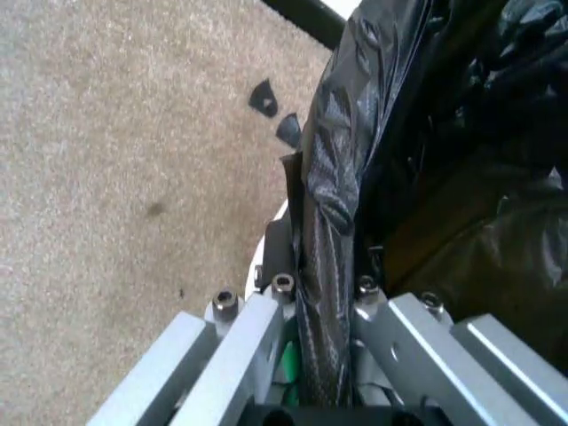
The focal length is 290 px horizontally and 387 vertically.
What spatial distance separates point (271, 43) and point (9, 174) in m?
0.363

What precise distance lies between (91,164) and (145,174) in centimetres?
5.5

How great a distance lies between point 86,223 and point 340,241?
0.303 meters

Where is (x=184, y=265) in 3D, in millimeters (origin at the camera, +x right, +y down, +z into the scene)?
(-116, 45, 335)

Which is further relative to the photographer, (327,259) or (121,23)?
(121,23)

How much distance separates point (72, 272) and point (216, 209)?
161 mm

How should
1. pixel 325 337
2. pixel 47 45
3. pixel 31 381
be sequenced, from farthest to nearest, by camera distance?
pixel 47 45, pixel 31 381, pixel 325 337

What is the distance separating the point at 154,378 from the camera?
0.217 ft

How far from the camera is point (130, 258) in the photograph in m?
0.310

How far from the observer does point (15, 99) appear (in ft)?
0.955

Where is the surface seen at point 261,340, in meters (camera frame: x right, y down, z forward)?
(-0.006, 0.024, 0.074)

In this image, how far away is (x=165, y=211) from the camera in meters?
0.338

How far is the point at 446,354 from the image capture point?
0.067 m

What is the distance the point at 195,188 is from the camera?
1.191 ft

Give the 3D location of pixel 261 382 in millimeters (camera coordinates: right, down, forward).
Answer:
(-6, 33, 76)

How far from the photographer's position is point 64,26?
0.328 metres

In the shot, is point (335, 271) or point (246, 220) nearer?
point (335, 271)

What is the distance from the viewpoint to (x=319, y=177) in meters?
0.100

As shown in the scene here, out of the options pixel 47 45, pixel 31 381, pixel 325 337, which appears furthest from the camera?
pixel 47 45

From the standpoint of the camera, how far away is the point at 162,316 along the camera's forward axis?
1.028 feet

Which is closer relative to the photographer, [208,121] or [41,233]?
[41,233]

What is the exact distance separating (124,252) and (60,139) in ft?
0.370

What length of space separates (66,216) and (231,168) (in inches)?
7.52
